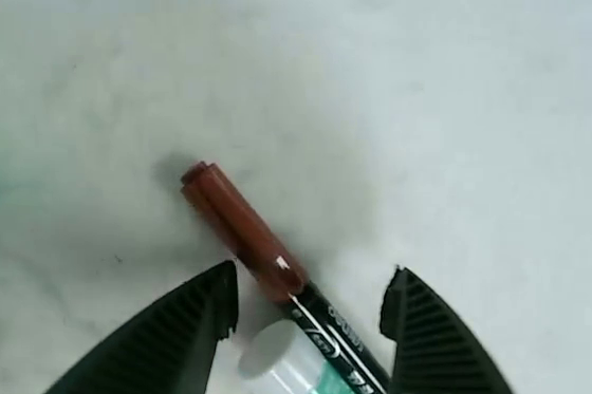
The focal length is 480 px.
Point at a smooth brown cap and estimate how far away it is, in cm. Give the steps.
Location: (207, 190)
Edge pixels: (190, 169), (294, 293)
Size in pixels = sqrt((294 - 190)**2 + (293 - 169)**2) = 162 px
Actual size ~ 4.8 cm
Depth = focal length * actual size / size in pixels = 480 * 4.8 / 162 = 14.2 cm
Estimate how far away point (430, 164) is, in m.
0.16
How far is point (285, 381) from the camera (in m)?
0.13
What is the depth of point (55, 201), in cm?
13.5
